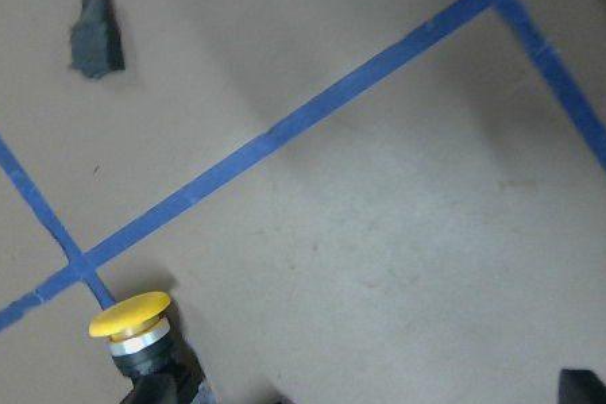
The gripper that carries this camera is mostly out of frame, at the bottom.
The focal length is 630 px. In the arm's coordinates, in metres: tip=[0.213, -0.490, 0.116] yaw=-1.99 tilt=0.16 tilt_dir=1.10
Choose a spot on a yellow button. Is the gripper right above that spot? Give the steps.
Yellow button: at (136, 314)
Spot straight below the gripper: (386, 255)
Error right in the image ≈ -0.112 m
Error up in the image ≈ -0.023 m
Image right, in the arm's axes = (cos(yaw), sin(yaw)) = (cos(-1.99), sin(-1.99)) = (-0.407, -0.913)
Image up, in the arm's axes = (-sin(yaw), cos(yaw)) = (0.913, -0.407)
Move = error right × image right + error up × image up = -0.112 × (-0.407, -0.913) + (-0.023) × (0.913, -0.407) = (0.025, 0.112) m
Goal = tip + move = (0.213, -0.490) + (0.025, 0.112) = (0.238, -0.378) m
Length of the move = √(0.025² + 0.112²) = 0.115 m
Lined up (within 0.02 m)? 0.115 ≥ 0.02, so no
